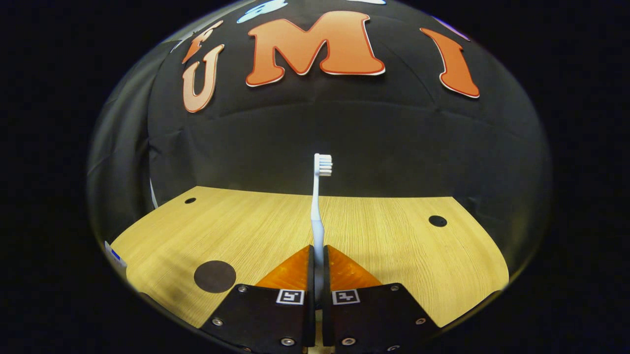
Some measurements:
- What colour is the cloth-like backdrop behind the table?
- Black
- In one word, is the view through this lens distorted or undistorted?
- Distorted
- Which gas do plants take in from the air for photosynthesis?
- Carbon dioxide
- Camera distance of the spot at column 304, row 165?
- 0.43 meters.
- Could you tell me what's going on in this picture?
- A gripper holds a toothbrush upright over a wood-grain table, with large cut-out letters on a dark backdrop behind it.
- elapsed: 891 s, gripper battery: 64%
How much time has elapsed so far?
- 891 s
